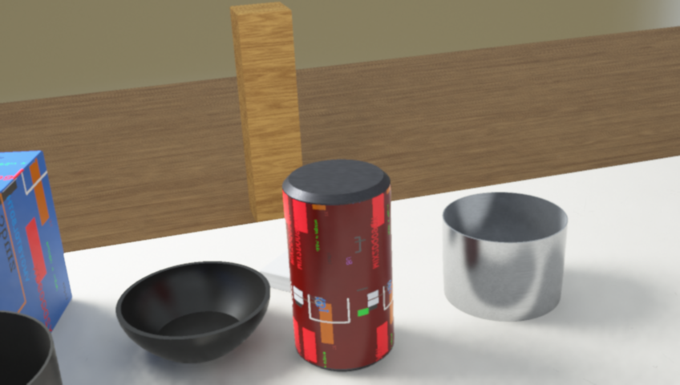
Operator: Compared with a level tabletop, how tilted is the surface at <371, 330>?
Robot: 90 degrees.
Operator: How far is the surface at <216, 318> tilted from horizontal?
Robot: 0 degrees.
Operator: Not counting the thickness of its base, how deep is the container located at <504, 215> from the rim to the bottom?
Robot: 6 centimeters.
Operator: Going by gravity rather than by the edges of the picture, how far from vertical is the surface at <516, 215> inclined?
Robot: 1 degree.
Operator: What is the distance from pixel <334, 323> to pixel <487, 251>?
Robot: 12 centimeters.
